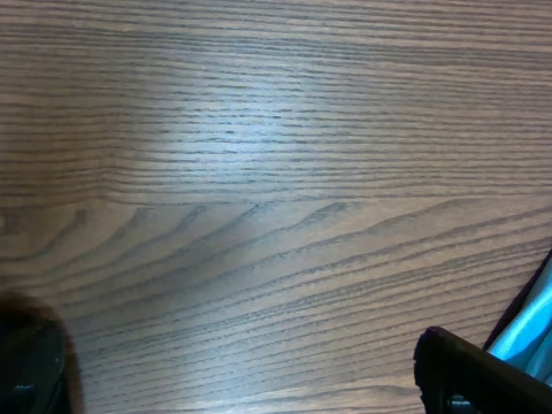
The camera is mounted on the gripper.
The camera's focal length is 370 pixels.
Q1. Who's closer to the camera, the point at (236, 135) or the point at (539, 232)?
A1. The point at (236, 135)

Q2. Check if the point at (61, 123) is closer to camera than the point at (377, 343).
A2. Yes

Q3. how far is it the point at (320, 234) to the point at (61, 123)
Measure in centimetres.
A3. Approx. 15.3 cm

Q4. How far from the camera would you say the point at (182, 252) is? Measure in centimetres.
A4. Approx. 20.5 cm

Q5. Estimate depth: the point at (208, 146). Measure in centimetres.
A5. Approx. 20.0 cm

Q6. Could you tell me how far apart the point at (377, 343) and the point at (182, 252) really are? Measure in centimetres.
A6. Approx. 14.2 cm

Q7. For the log: distance between the point at (539, 232) and the point at (208, 146)? Measure in centimetres.
A7. Approx. 23.6 cm

